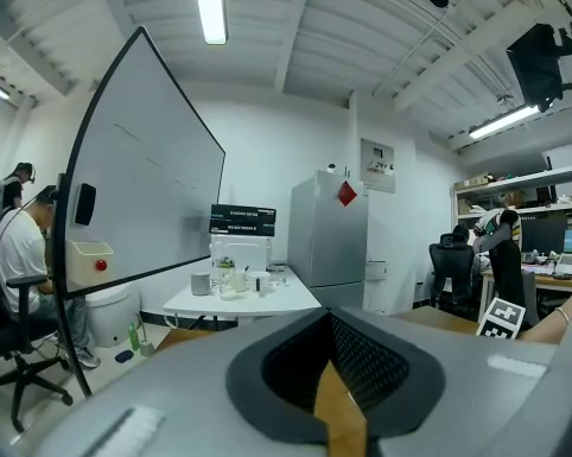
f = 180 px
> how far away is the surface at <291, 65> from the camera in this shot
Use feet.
5.4
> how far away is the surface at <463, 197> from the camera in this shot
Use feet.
6.7
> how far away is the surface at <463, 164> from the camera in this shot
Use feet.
7.6
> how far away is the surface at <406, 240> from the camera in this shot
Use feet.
5.9
